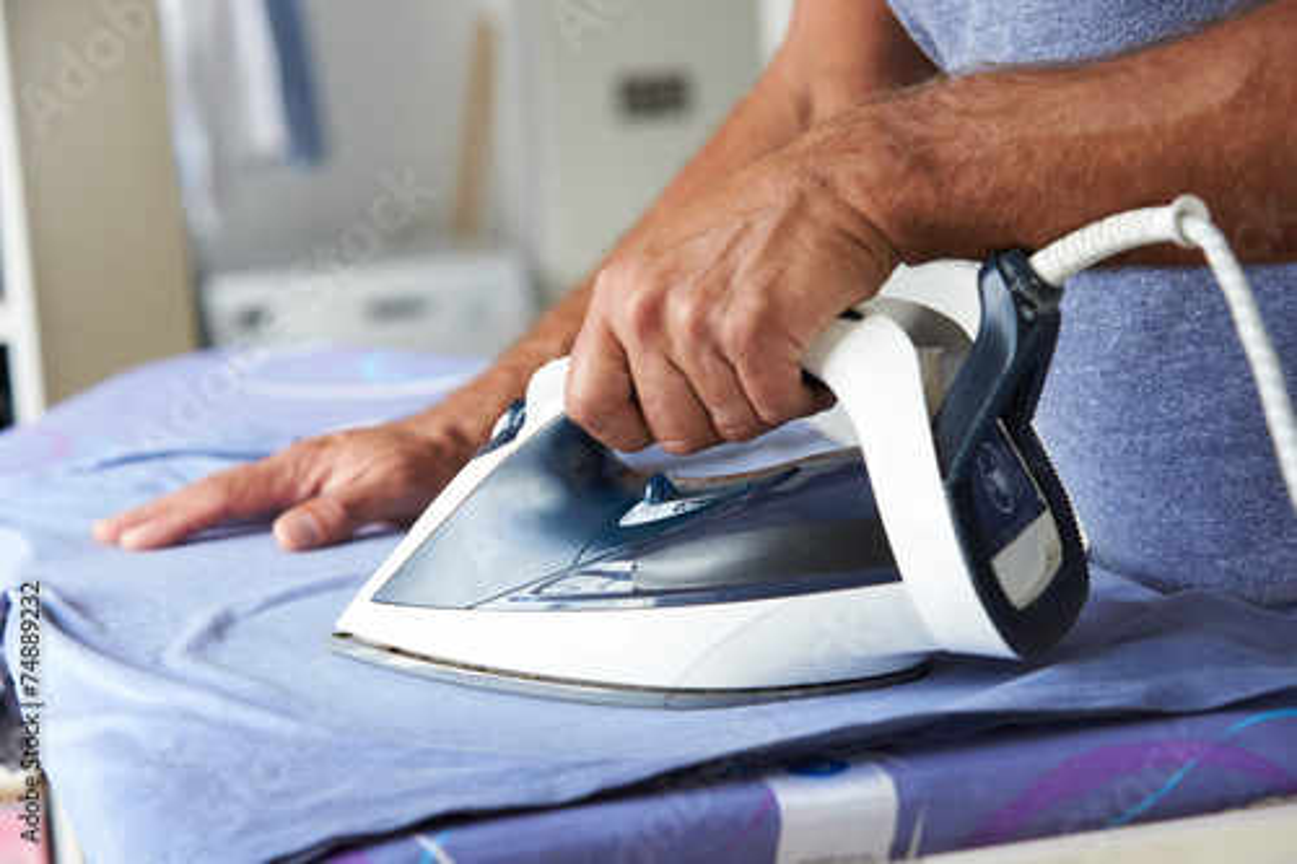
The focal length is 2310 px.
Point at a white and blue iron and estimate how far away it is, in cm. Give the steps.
Location: (758, 538)
Edges: (333, 642), (1049, 465)
Size in the image = sqrt((1049 - 333)^2 + (642 - 465)^2) = 738 px
Real size: about 27.5 cm
Distance from the camera = focal length * real size / size in the image = 2310 * 27.5 / 738 = 86.1 cm
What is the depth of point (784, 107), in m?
1.249
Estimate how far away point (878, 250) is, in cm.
84.9
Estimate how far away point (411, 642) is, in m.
0.904
